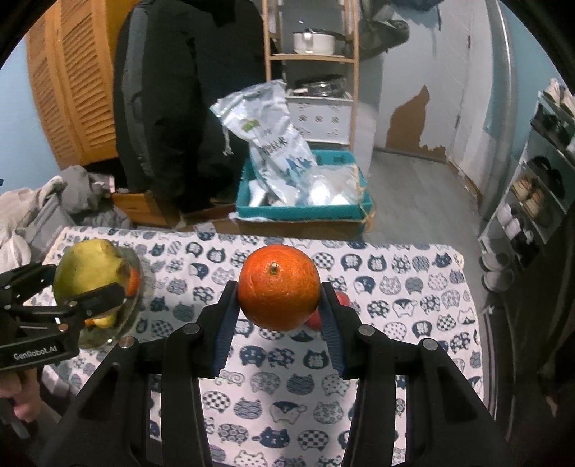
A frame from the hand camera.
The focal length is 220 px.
### How much is the width of the orange near 278,282? Reply in plain English.
My estimate is 40 mm.

